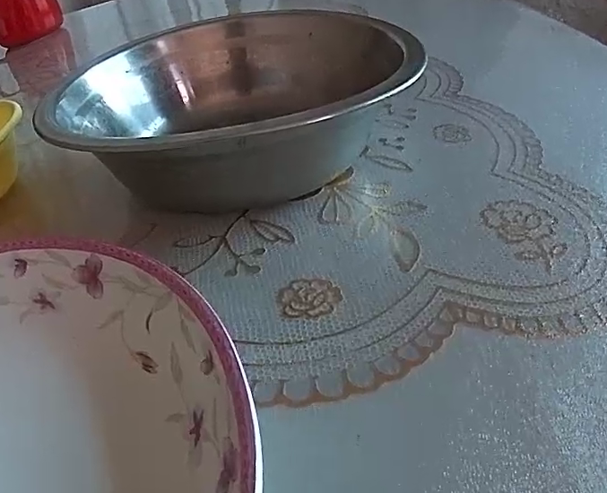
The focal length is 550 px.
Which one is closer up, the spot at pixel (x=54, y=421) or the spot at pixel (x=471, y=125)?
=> the spot at pixel (x=54, y=421)
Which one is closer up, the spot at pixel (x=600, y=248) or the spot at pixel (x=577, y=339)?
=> the spot at pixel (x=577, y=339)
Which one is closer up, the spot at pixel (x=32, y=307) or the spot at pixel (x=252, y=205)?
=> the spot at pixel (x=32, y=307)
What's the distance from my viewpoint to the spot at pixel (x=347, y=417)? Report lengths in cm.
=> 14.9 cm
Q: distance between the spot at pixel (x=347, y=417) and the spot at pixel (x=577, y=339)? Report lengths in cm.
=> 8.4 cm
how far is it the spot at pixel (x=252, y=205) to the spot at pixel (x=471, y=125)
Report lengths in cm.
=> 13.7 cm
